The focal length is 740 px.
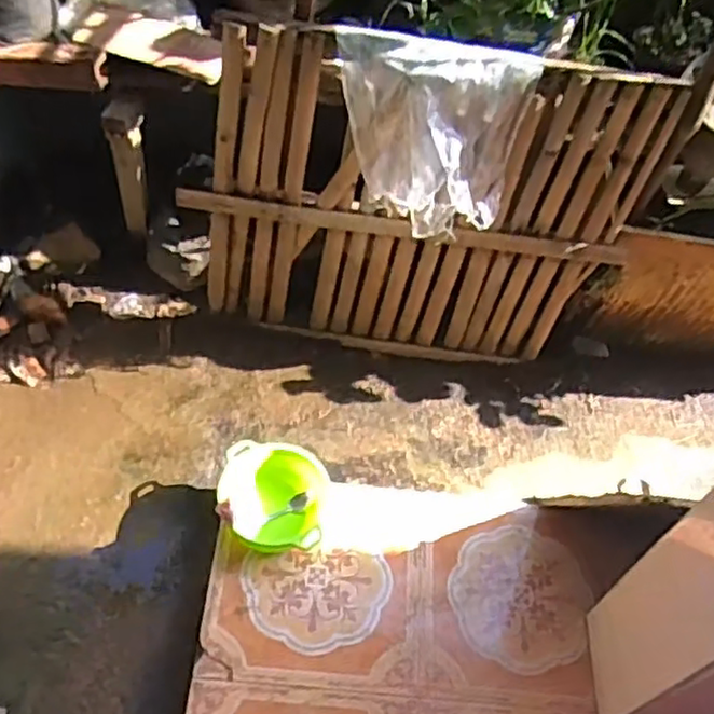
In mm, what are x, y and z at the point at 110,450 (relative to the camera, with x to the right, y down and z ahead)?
(-542, 205, 1632)

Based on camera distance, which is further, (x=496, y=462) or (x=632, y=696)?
(x=496, y=462)

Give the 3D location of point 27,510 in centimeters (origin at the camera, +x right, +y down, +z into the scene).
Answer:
(-68.1, 31.8, 153.4)

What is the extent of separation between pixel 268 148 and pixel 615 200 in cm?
71.3

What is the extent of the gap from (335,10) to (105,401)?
3.406 ft

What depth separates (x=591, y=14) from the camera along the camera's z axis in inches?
60.01

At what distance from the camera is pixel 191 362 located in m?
1.813

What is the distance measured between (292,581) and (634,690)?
2.058 feet

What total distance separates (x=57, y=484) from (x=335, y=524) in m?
0.602

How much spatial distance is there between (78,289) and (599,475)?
4.413 ft

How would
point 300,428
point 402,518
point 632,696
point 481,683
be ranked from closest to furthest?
point 632,696 → point 481,683 → point 402,518 → point 300,428

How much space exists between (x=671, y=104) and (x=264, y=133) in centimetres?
75.1

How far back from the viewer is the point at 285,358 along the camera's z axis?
190.5 cm

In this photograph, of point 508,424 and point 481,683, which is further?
point 508,424

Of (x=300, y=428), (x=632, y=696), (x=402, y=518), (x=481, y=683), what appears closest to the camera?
(x=632, y=696)

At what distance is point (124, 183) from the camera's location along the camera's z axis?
5.571 feet

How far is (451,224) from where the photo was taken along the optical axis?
59.55 inches

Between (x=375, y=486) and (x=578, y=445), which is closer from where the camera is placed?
(x=375, y=486)

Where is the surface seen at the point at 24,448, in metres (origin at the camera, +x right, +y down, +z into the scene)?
(-0.731, 0.200, 1.631)

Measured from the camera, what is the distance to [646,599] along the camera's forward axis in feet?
3.918

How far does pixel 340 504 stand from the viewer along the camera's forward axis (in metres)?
1.518

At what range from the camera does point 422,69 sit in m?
1.304

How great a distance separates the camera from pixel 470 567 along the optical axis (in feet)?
4.873
